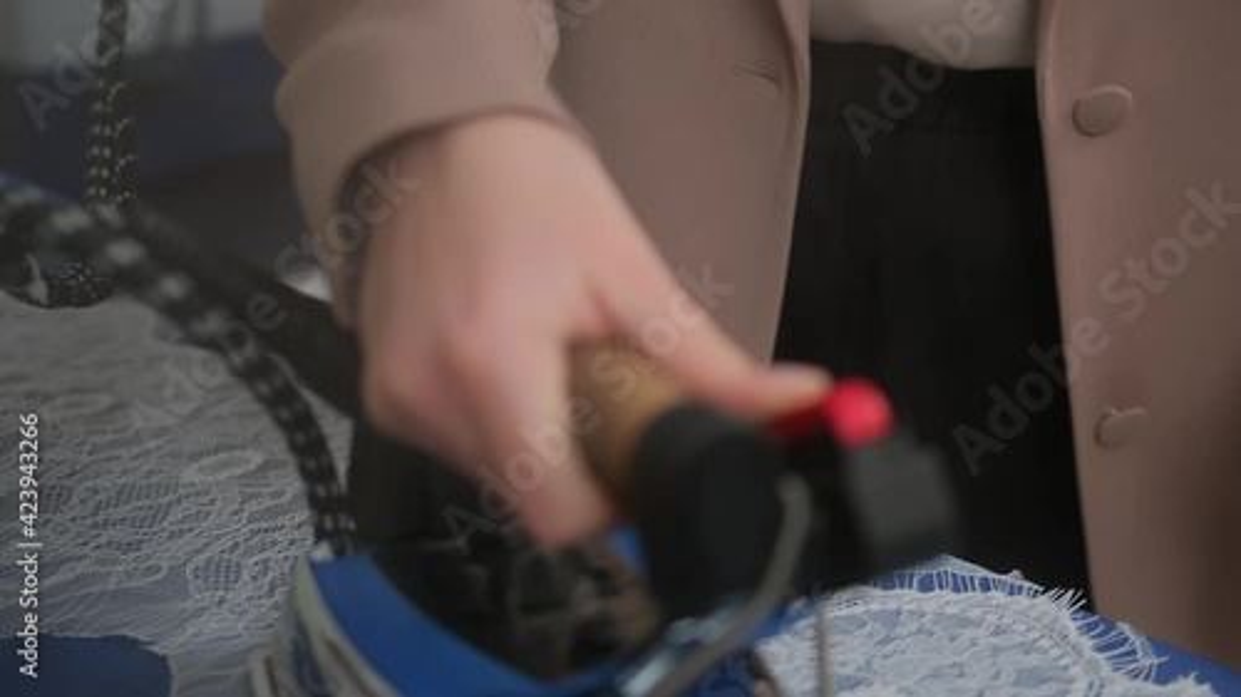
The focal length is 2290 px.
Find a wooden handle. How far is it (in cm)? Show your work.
Pixel: (619, 410)
Edge pixels: (616, 504), (619, 348)
Size in pixels = √((619 - 616)² + (504 - 348)²) = 156 px
Actual size ≈ 5.5 cm
Depth = focal length × actual size / size in pixels = 2290 × 5.5 / 156 = 80.7 cm
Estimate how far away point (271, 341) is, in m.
1.14
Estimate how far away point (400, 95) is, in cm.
94.6
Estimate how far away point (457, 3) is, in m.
1.00
